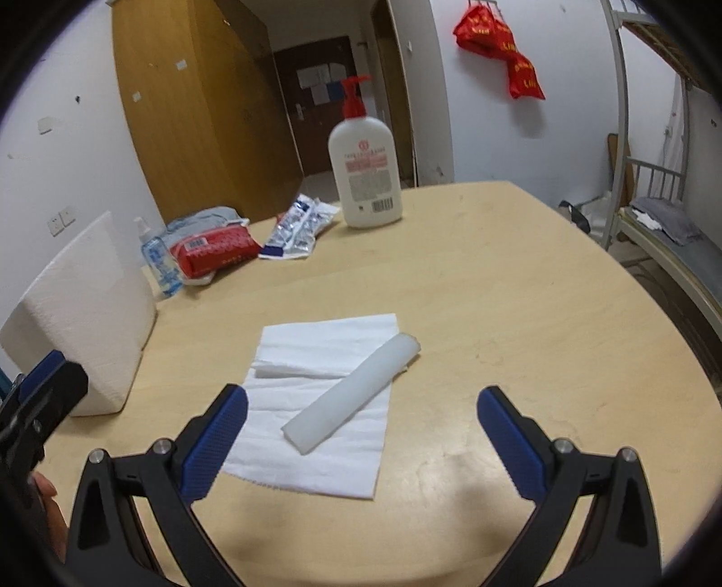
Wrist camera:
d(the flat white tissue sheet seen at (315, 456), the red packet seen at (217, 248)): 28.6 cm
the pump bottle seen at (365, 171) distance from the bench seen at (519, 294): 22.2 cm
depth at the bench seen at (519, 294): 22.2 cm
